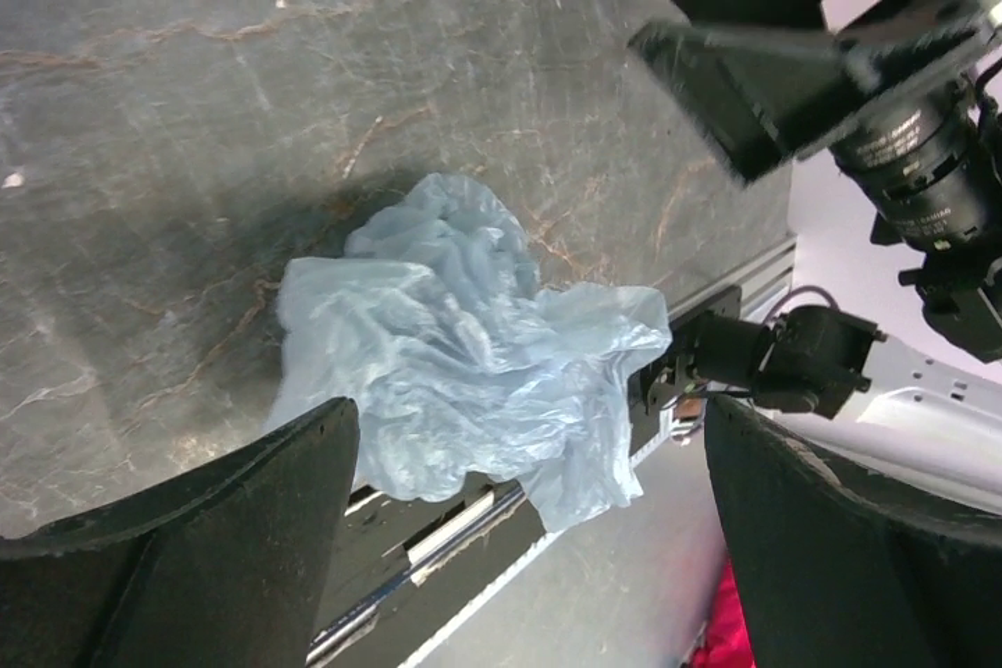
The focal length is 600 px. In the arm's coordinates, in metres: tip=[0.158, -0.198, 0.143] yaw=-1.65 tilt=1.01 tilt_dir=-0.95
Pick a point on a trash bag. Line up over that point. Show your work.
Trash bag: pixel (483, 362)
Where the gripper would land: (403, 369)
Offset right in the picture ~ 0.024 m
Offset up in the picture ~ -0.003 m
Picture right, in the arm's axes = (cos(yaw), sin(yaw)) = (cos(-1.65), sin(-1.65)) = (-0.079, -0.997)
Picture up, in the arm's axes = (-sin(yaw), cos(yaw)) = (0.997, -0.079)
Move = offset right * picture right + offset up * picture up = 0.024 * (-0.079, -0.997) + (-0.003) * (0.997, -0.079) = (-0.005, -0.024) m
Goal = tip + move = (0.158, -0.198) + (-0.005, -0.024) = (0.153, -0.222) m
Distance to move = sqrt((-0.005)**2 + (-0.024)**2) = 0.025 m
Lined up before moving (within 0.02 m)? 0.025 >= 0.02, so no
